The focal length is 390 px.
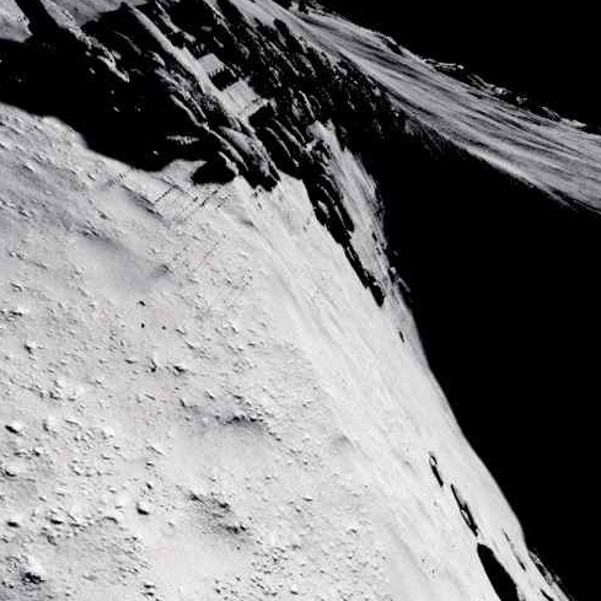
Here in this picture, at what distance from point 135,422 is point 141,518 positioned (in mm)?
831

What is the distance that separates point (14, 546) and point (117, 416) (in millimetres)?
1171

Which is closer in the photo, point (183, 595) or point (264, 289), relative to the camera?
point (183, 595)

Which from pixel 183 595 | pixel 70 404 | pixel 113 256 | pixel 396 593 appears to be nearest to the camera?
pixel 183 595

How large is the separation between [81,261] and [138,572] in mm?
2993

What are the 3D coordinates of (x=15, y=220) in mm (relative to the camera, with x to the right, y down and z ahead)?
(-2715, -747, 4086)

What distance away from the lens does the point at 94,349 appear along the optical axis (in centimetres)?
363

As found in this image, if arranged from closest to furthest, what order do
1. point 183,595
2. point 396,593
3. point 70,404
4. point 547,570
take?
point 183,595
point 70,404
point 396,593
point 547,570

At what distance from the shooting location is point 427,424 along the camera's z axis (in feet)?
46.6

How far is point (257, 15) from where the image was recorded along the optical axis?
2707cm

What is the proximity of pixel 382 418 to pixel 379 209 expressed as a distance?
19849 millimetres

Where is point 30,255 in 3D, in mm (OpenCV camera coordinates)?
(-2488, -403, 3914)

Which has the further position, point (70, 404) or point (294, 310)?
point (294, 310)

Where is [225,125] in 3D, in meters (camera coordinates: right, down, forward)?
(-1.61, -3.81, 9.15)

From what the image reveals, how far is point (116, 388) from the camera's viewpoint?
3.49m

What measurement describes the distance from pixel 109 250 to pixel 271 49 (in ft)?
58.1

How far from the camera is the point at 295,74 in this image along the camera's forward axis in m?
19.6

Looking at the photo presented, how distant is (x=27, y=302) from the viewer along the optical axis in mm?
3558

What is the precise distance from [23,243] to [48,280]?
457mm

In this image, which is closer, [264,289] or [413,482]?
[264,289]

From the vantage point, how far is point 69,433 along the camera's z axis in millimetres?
2943

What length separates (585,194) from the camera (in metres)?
64.1

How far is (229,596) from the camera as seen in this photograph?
274 centimetres
